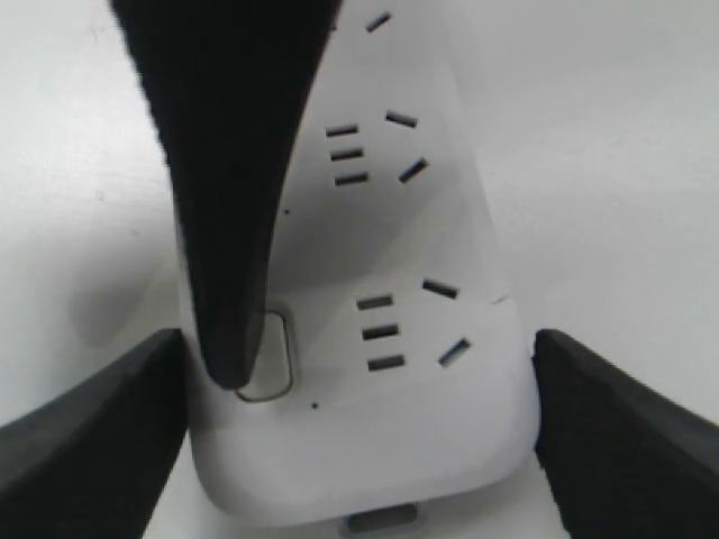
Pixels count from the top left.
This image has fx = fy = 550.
Estimate the distance between the camera and the spot at pixel (620, 258).
A. 217 millimeters
B. 319 millimeters
C. 147 millimeters
D. 470 millimeters
C
quick q: the spot at pixel (522, 21) farther from cam than the spot at pixel (558, 320)?
A. No
B. Yes
B
I'd like the distance from the camera to the spot at pixel (434, 30).
A. 193 millimeters
B. 132 millimeters
C. 91 millimeters
D. 281 millimeters
B
how far apart the spot at pixel (546, 425) and the spot at pixel (620, 258)
A. 35 millimeters
B. 58 millimeters
B
What is the depth value of the spot at pixel (546, 425)?
A. 75 millimeters
B. 112 millimeters
B
So how far is the spot at pixel (434, 30) from the spot at pixel (522, 21)?
A. 104 millimeters
B. 52 millimeters
B
